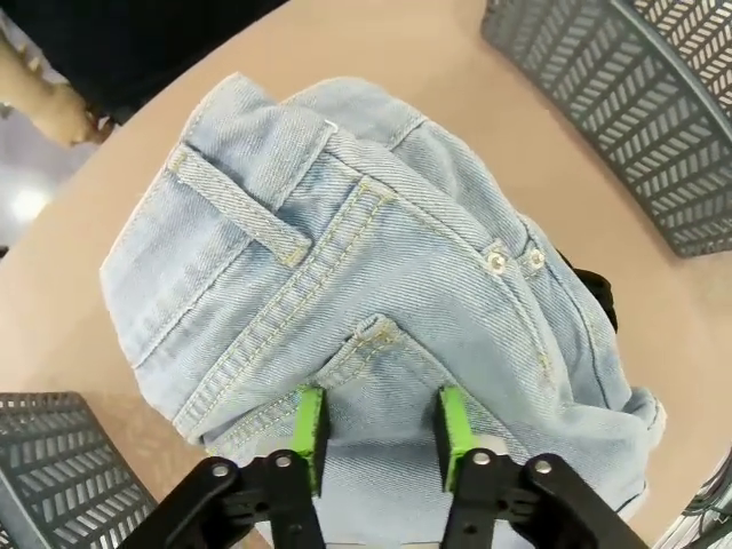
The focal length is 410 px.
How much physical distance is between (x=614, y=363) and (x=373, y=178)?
13.6 centimetres

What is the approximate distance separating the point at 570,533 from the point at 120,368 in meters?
0.303

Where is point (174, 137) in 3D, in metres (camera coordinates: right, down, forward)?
(-0.152, -0.107, 0.295)

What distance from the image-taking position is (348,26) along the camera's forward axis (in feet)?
1.016

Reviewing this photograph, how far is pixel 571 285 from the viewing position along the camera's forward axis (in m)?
0.154

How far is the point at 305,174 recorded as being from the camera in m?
0.124

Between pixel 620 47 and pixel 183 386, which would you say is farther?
pixel 620 47

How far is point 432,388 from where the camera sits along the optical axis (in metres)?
0.134

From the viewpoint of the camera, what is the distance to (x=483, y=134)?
0.296 meters

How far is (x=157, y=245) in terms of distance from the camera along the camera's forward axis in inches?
5.23

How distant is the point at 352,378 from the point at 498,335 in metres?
0.049

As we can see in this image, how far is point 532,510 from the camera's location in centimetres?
8.4

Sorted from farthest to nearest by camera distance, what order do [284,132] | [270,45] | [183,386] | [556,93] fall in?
[270,45] → [556,93] → [183,386] → [284,132]

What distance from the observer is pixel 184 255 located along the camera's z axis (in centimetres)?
13.2

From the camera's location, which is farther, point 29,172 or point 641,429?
point 29,172

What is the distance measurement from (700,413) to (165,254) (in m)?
0.415

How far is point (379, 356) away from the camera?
0.131m

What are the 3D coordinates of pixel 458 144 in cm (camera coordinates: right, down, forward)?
(3.7, -5.0, 15.5)

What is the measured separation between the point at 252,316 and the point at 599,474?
6.21 inches

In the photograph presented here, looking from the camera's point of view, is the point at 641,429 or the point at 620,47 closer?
the point at 641,429

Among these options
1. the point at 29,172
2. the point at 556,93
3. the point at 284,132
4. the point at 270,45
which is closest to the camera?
the point at 284,132

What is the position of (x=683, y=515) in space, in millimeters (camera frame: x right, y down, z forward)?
(299, 228, 253)
